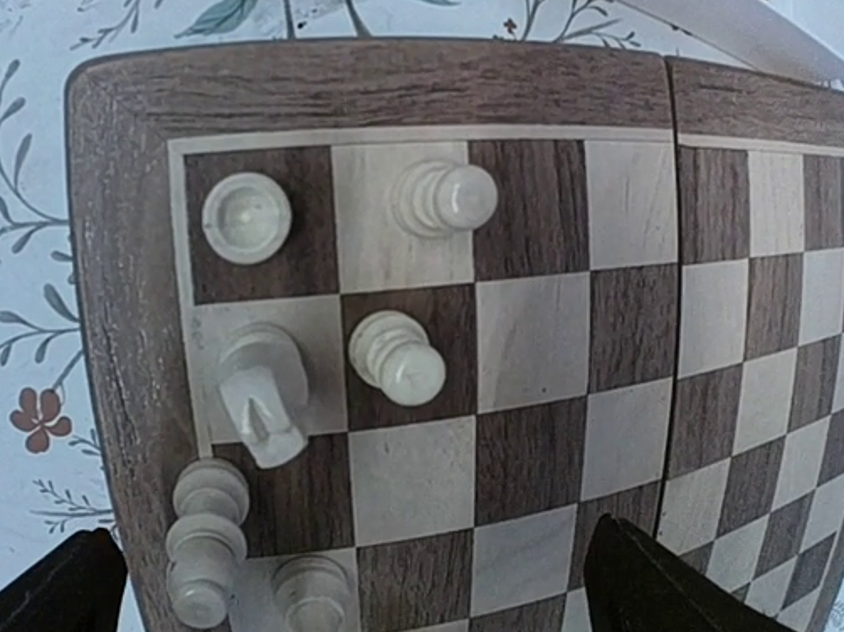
pointing at the white two-compartment tray at (x=814, y=39): required horizontal and vertical move right: 5.4 inches and up: 3.9 inches
how far forward along the gripper's pointing direction is the white two-compartment tray at (x=814, y=39) relative to the finger tips 2.9 inches
